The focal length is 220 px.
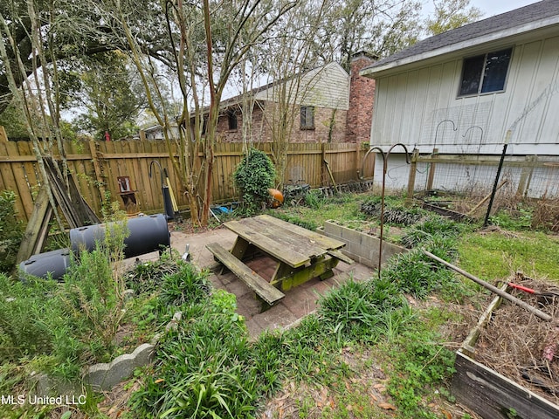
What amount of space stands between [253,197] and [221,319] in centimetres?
428

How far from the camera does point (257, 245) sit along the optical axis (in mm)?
2975

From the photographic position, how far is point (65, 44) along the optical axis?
5.46 m

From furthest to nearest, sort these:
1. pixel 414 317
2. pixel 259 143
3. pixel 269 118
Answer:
pixel 269 118
pixel 259 143
pixel 414 317

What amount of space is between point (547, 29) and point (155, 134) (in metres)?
23.3

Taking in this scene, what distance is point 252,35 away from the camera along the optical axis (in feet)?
16.6

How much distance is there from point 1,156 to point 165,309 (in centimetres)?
447

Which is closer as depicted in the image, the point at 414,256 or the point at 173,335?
the point at 173,335

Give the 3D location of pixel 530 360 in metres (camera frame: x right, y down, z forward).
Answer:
(1.55, 0.93, 1.37)

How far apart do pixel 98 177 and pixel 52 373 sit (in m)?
4.66

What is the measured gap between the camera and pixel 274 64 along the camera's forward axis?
651cm

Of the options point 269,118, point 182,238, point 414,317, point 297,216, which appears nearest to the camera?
point 414,317

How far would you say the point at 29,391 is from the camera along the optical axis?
1271mm

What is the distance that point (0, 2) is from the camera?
4.49 m

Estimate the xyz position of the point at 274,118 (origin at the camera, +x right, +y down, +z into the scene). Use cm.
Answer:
(-15, -276, 674)

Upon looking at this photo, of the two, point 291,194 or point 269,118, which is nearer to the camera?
point 291,194

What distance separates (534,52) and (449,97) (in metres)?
1.59

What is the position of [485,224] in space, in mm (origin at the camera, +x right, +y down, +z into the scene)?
(3722, 277, 4035)

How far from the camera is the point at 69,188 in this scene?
3461mm

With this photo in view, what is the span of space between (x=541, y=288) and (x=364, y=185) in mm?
7573

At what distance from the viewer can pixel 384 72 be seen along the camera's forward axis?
7.06 m

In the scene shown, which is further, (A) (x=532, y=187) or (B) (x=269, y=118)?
(B) (x=269, y=118)

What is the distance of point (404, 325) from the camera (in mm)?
2045
